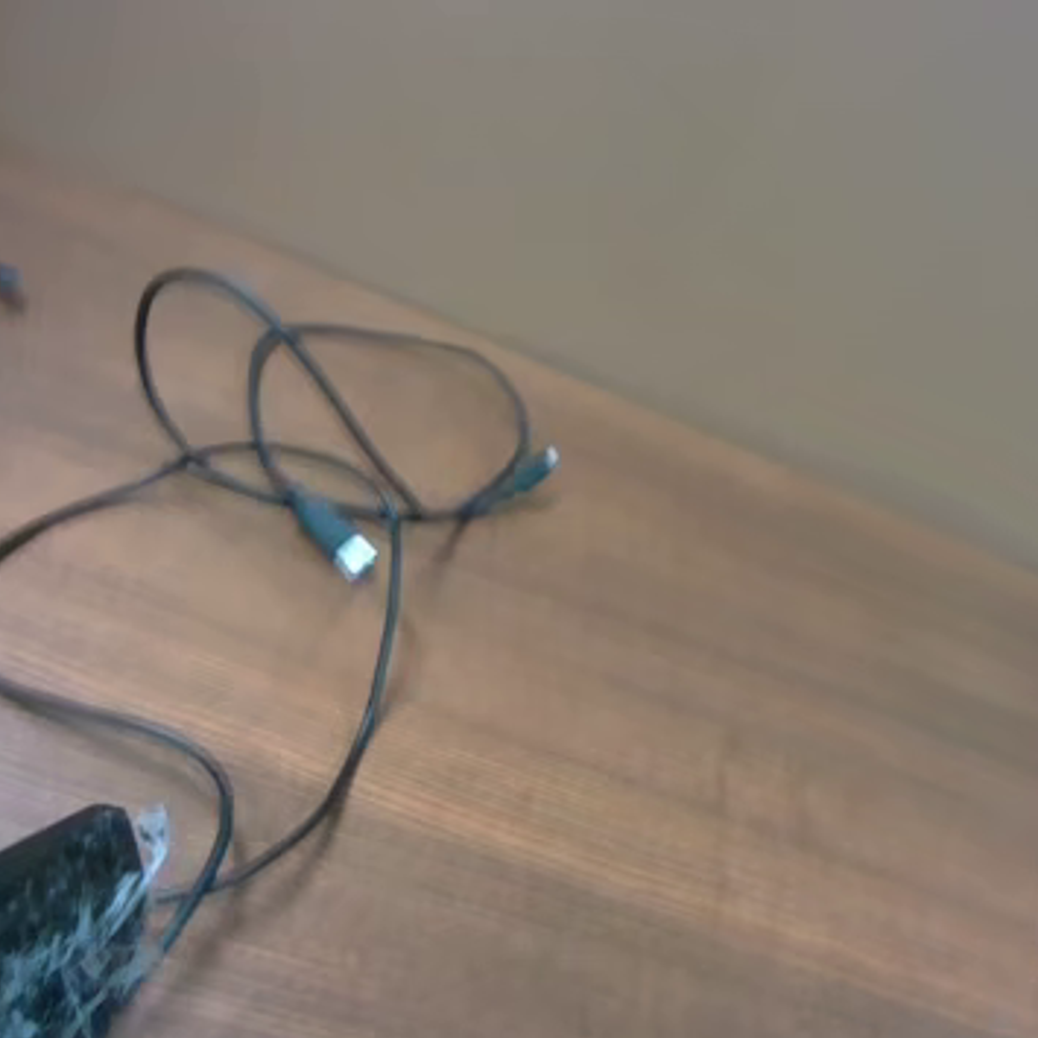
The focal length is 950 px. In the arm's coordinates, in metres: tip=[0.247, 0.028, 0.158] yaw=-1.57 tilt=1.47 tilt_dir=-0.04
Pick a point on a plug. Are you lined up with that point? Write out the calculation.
Plug: at (326, 524)
Where the gripper would land if lowered straight down: below the picture
Offset right in the picture ≈ -0.063 m
Offset up in the picture ≈ 0.270 m
Picture right, in the arm's axes = (cos(yaw), sin(yaw)) = (cos(-1.57), sin(-1.57)) = (0.001, -1.000)
Picture up, in the arm's axes = (-sin(yaw), cos(yaw)) = (1.000, 0.001)
Move = offset right × picture right + offset up × picture up = -0.063 × (0.001, -1.000) + 0.270 × (1.000, 0.001) = (0.270, 0.063) m
Target = tip + move = (0.247, 0.028) + (0.270, 0.063) = (0.517, 0.091) m
Length of the move = √(0.270² + 0.063²) = 0.277 m
Lined up (within 0.02 m)? 0.277 ≥ 0.02, so no
